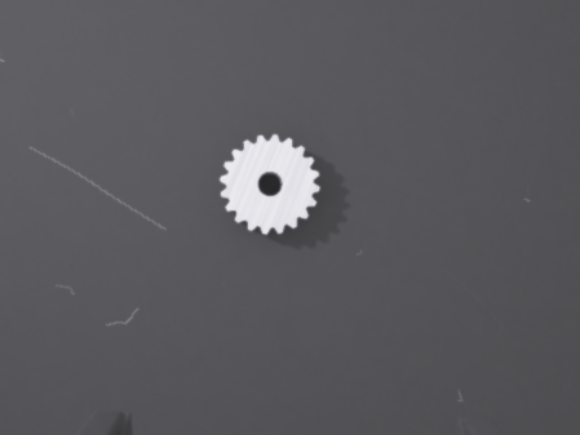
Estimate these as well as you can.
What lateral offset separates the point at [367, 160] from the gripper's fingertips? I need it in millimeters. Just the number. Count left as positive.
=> -24
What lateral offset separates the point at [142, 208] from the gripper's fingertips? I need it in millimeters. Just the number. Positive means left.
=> +53
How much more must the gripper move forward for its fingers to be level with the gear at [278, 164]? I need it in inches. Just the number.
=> 4.0
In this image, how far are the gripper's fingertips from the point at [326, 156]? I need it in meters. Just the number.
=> 0.114
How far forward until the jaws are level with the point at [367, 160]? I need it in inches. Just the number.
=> 4.5
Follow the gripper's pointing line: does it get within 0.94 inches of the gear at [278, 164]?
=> Yes.
